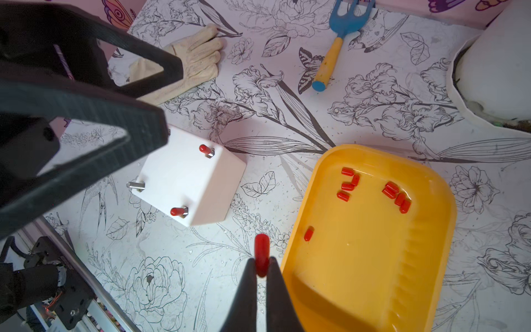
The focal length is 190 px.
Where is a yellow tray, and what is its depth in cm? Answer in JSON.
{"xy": [364, 275], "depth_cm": 27.4}
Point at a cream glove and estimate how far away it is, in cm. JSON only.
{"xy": [198, 53], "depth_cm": 42.7}
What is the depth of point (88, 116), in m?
0.07
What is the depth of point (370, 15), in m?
0.36
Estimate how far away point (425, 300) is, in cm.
20.9
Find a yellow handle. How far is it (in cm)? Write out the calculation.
Pixel: (325, 70)
Edges: (316, 90), (340, 37)
Size in the image = sqrt((340 - 316)^2 + (90 - 37)^2) = 58 px
True size ≈ 10.6 cm
Depth = focal length * true size / size in the image = 190 * 10.6 / 58 = 34.7 cm
